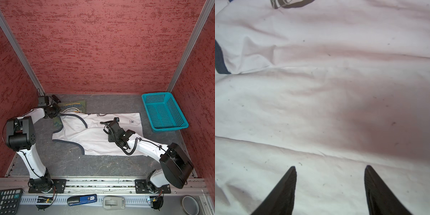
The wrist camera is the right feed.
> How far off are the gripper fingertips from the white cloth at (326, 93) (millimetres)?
107 mm
